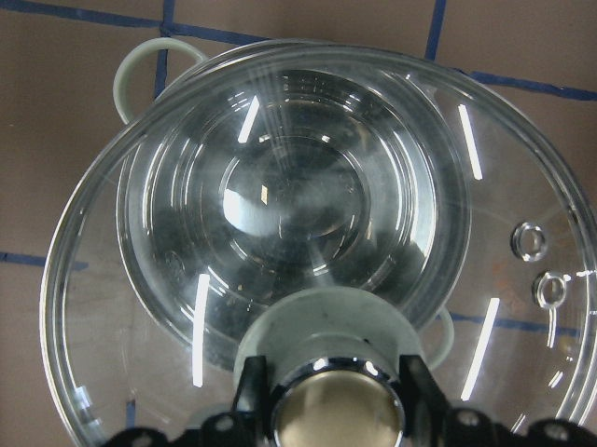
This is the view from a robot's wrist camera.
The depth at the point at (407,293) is 30.0 cm.
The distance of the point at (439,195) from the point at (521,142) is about 9.0 cm.
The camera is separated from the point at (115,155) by 17.6 cm.
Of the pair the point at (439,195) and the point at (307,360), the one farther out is the point at (439,195).
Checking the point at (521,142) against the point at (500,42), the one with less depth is the point at (521,142).
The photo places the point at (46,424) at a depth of 46.9 cm.
